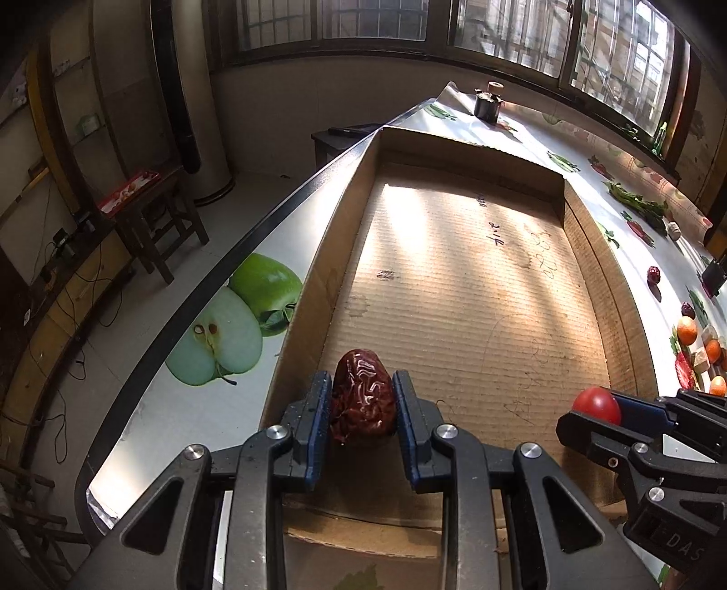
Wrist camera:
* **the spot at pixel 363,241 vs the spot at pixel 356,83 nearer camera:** The spot at pixel 363,241.
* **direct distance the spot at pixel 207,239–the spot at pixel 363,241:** 144 centimetres.
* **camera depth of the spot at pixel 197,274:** 118 centimetres.
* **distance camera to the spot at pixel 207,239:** 132 centimetres.
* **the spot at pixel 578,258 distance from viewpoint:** 19 centimetres.
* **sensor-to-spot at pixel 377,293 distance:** 16 centimetres.
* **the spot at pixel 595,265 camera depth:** 17 centimetres.
